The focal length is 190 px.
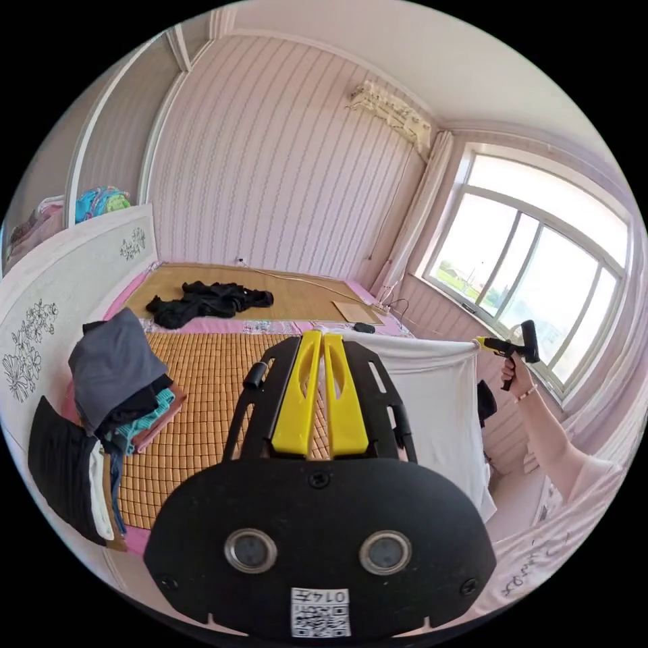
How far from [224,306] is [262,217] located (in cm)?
107.3

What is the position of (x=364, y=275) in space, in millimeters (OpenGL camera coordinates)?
(509, 736, -2460)

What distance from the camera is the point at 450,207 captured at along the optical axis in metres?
1.774

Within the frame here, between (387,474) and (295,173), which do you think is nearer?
(387,474)

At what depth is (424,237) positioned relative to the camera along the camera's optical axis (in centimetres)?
203.3

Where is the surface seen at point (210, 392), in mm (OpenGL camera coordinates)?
(-477, -259, -676)

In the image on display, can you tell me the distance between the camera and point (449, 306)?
1823 mm

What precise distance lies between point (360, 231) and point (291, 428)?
2.363 m

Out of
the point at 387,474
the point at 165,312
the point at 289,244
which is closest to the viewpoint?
the point at 387,474

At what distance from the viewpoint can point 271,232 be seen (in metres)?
1.737

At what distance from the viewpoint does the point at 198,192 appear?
1203 mm

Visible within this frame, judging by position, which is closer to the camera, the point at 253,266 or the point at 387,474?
the point at 387,474

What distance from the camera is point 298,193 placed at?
157.3 centimetres

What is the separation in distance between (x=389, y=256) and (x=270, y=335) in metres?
2.031

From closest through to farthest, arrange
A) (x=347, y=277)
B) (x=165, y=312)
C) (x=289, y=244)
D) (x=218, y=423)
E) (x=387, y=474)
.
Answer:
(x=387, y=474)
(x=218, y=423)
(x=165, y=312)
(x=289, y=244)
(x=347, y=277)

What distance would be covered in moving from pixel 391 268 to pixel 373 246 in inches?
14.72

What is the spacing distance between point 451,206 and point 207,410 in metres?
2.991

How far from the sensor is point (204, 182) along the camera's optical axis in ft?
3.840

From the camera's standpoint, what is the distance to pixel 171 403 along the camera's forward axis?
505 mm

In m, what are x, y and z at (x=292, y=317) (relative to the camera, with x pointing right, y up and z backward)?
(-0.238, 0.086, -1.324)

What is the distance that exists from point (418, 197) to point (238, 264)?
7.534 feet

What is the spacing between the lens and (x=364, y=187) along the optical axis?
1.730 meters

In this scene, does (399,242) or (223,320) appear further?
(399,242)
